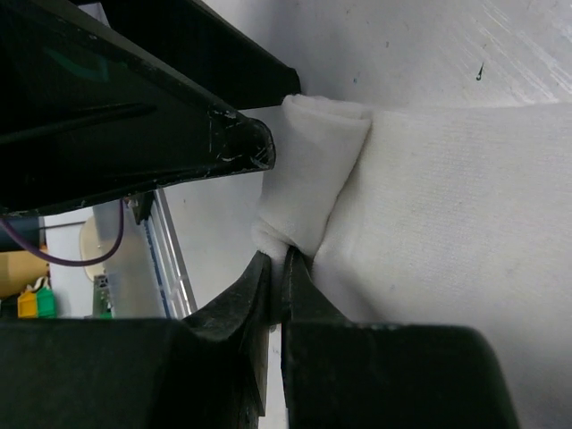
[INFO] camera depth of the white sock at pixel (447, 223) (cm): 10.3
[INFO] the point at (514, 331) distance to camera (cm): 9.0
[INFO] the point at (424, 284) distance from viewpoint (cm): 11.2
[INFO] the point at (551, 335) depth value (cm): 8.3
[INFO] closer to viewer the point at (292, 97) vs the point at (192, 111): point at (192, 111)
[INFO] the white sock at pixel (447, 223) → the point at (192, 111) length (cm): 8.0
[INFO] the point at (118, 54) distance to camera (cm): 8.7
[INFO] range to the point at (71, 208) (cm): 10.5
